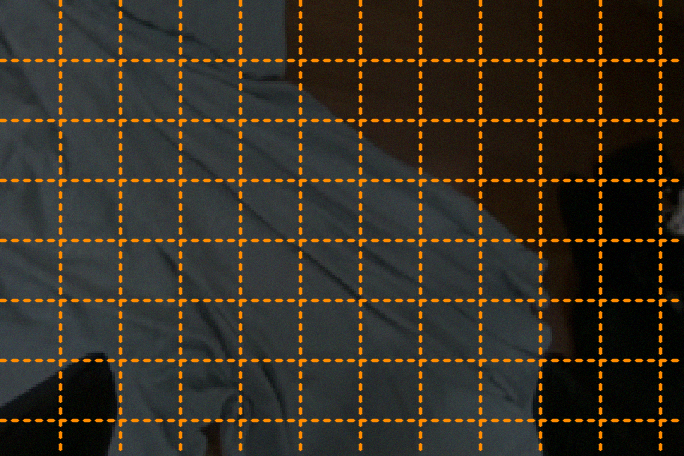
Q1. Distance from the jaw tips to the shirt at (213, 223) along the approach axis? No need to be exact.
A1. 27 cm

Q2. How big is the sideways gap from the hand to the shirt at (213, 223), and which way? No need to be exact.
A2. left by 8 cm

